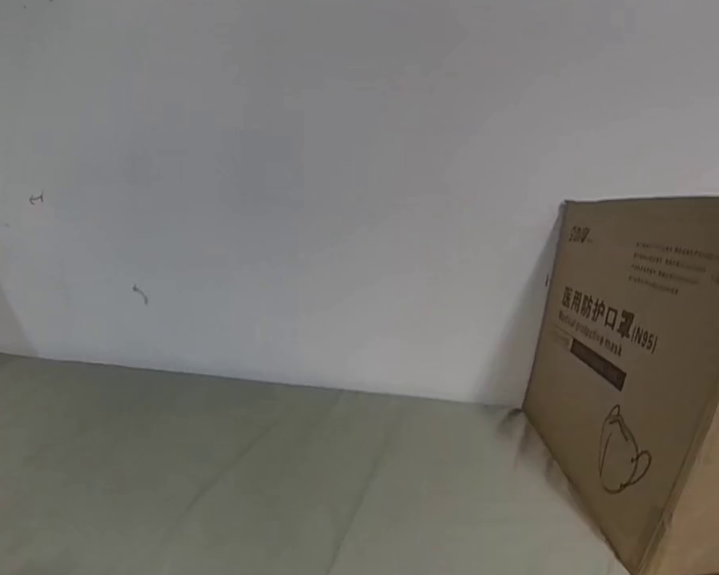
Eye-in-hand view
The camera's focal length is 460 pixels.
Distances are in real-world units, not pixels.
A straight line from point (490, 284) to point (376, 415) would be 382 millimeters long.
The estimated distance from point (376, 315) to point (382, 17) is 666 millimeters.
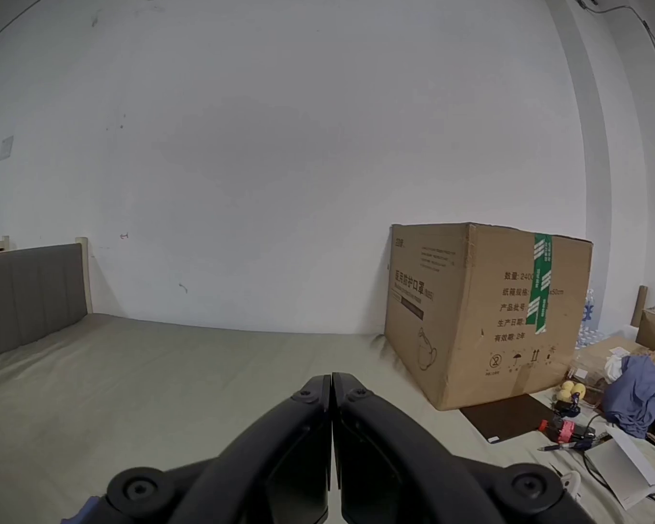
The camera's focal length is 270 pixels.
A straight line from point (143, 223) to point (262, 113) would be 744 millimeters long.
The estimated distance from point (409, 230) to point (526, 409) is 734 millimeters.
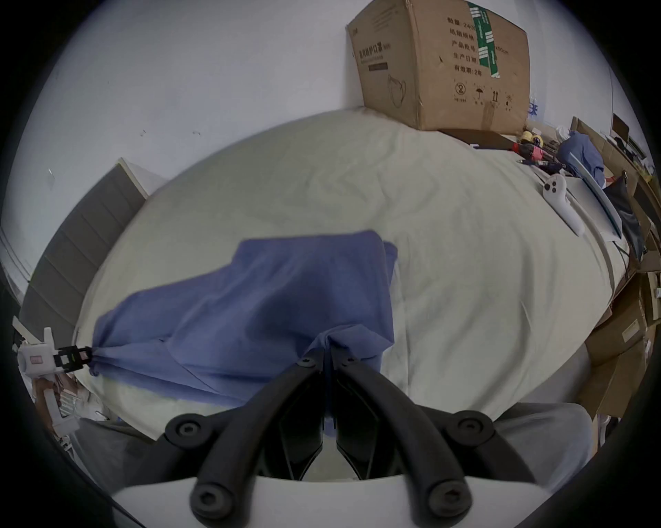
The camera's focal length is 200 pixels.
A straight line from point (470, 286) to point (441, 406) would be 119 millimeters long.
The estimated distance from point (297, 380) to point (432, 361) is 124 millimeters.
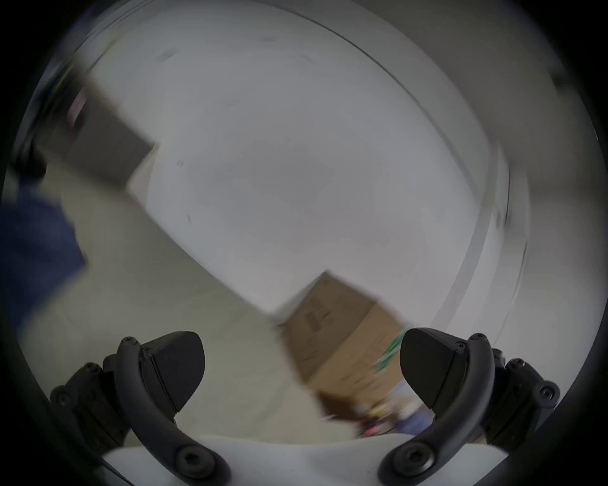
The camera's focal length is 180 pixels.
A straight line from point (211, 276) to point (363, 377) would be 1002 millimeters long.
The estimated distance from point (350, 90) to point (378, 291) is 1754 millimeters.
